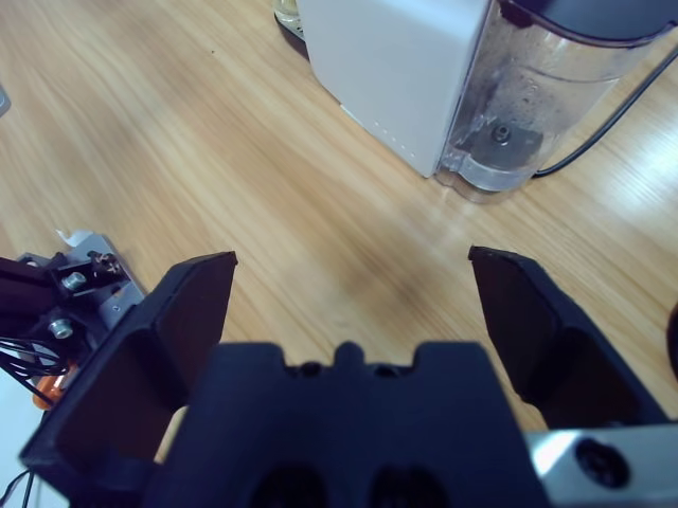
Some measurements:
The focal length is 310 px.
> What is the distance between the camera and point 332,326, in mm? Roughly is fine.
275 millimetres
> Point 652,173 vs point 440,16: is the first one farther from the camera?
yes
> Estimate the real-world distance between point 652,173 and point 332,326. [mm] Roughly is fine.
325 millimetres
